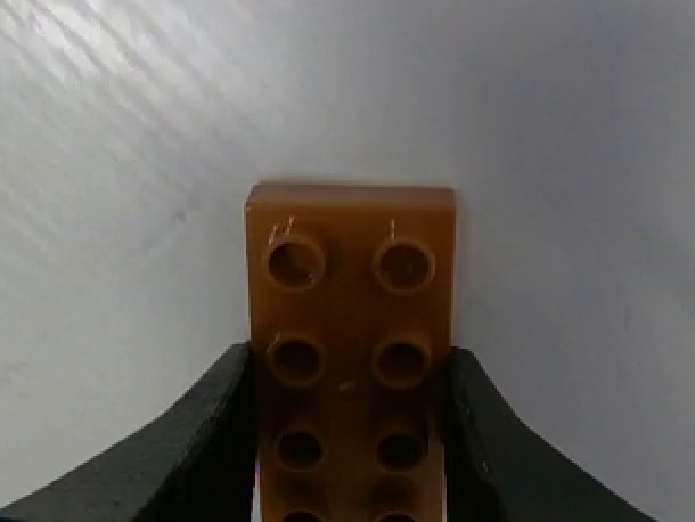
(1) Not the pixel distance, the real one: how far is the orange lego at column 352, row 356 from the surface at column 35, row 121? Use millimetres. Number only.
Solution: 61
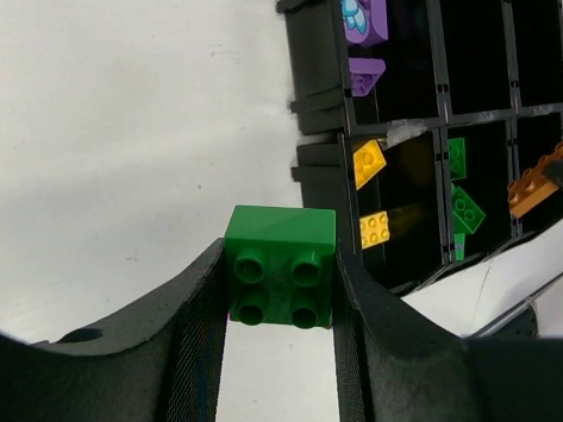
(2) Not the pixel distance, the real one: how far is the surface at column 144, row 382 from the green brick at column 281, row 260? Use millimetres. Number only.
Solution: 63
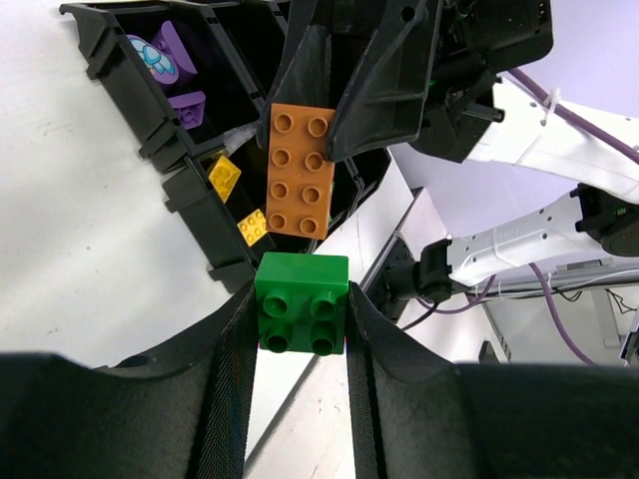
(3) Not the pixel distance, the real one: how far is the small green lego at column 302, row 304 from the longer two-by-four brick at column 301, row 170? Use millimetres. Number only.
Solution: 79
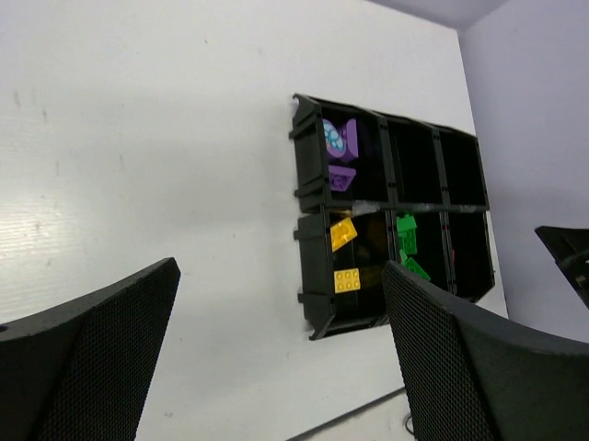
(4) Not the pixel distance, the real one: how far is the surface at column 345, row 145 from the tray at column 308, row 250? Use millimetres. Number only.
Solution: 172
